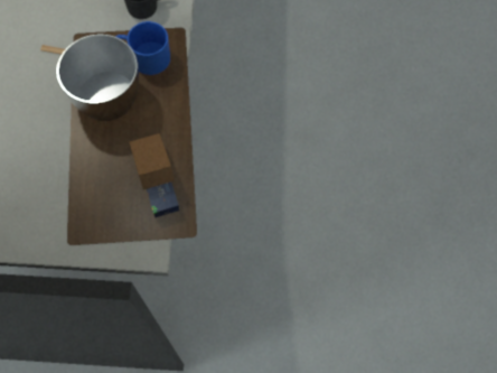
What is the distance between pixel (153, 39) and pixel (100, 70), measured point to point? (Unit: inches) 5.6
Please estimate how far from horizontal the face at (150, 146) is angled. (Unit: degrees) 26
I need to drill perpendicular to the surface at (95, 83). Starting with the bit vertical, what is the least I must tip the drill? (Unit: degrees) 1
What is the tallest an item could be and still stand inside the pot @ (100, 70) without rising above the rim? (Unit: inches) 4.5
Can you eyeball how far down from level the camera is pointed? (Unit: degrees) 69
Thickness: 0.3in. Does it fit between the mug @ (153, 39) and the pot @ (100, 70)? yes
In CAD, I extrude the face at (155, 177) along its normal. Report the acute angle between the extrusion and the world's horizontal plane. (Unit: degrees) 27
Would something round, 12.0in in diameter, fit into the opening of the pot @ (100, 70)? no
